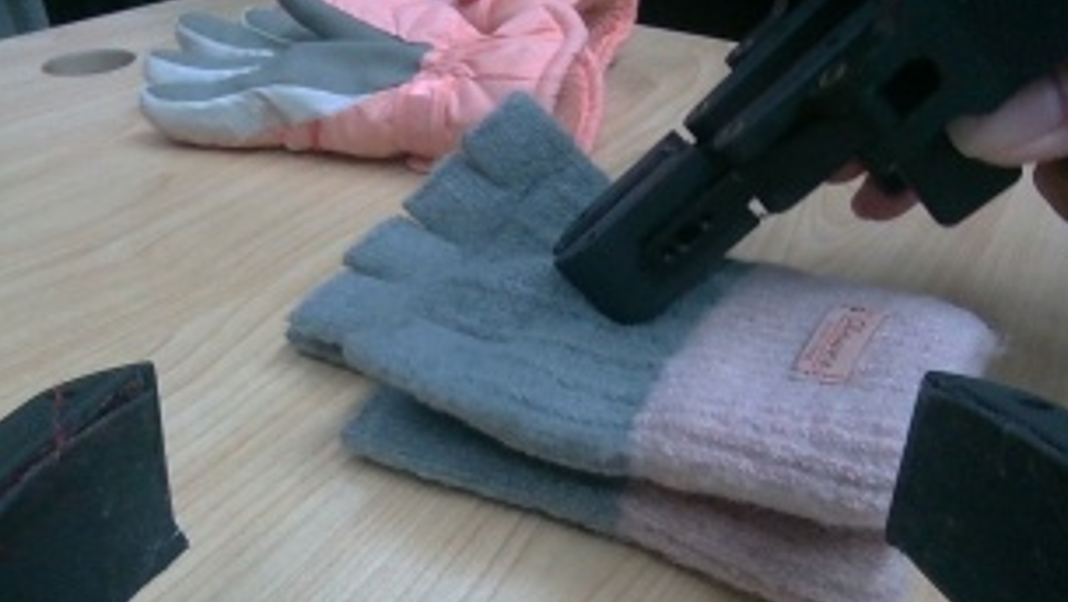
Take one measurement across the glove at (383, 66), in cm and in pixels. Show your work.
Physical span: about 18.9 cm
Edge pixels: (179, 52), (599, 81)
Span in pixels = sqrt((599 - 179)^2 + (81 - 52)^2) = 421 px
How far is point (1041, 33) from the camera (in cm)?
12.4
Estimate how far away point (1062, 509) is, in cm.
7.0
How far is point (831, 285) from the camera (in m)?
0.172
